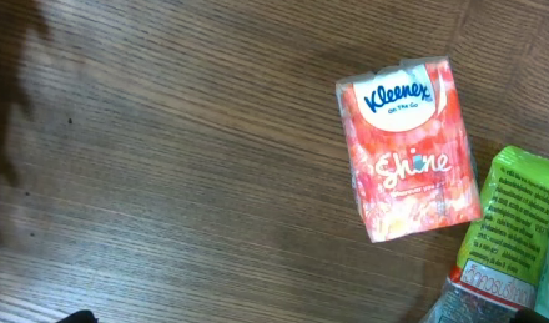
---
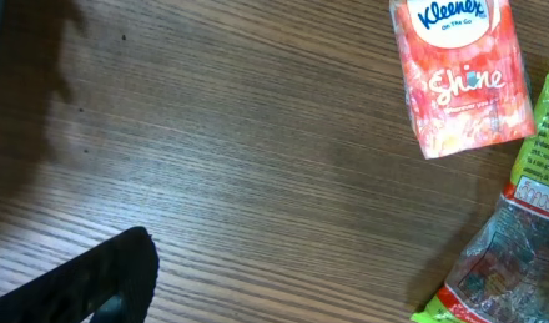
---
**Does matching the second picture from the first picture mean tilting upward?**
no

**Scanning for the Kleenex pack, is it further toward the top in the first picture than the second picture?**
no

